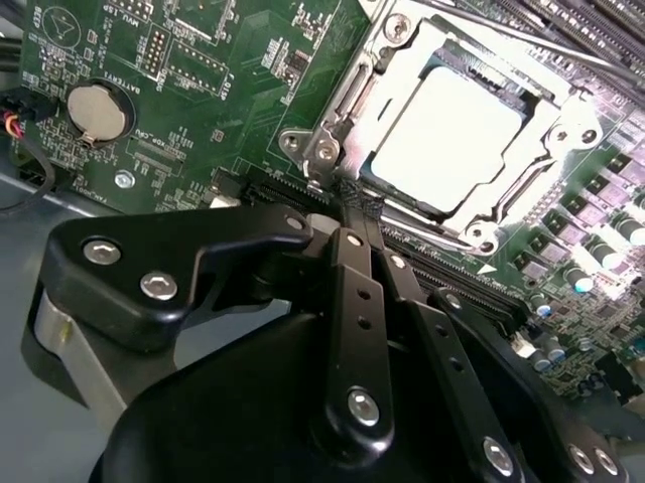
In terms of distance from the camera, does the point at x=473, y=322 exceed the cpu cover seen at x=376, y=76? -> No.
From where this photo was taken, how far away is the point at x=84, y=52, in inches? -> 5.3in.
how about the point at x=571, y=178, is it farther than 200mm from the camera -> No.
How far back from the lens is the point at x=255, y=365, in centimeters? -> 7.1cm.
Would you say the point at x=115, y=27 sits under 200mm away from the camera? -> Yes.
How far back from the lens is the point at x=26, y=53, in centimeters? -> 13.7cm.
